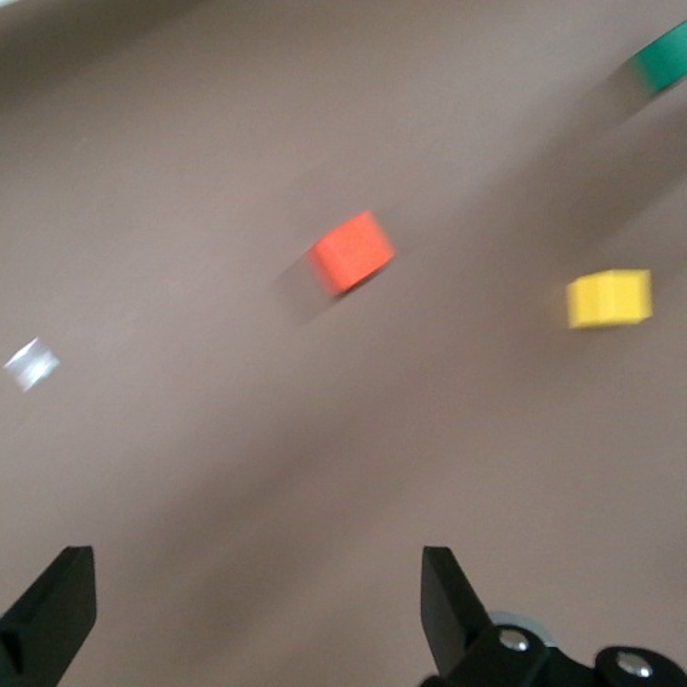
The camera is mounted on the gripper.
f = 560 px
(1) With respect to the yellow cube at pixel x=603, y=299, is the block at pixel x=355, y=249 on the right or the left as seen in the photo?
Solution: left
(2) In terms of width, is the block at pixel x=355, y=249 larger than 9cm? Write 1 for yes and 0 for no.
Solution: 0
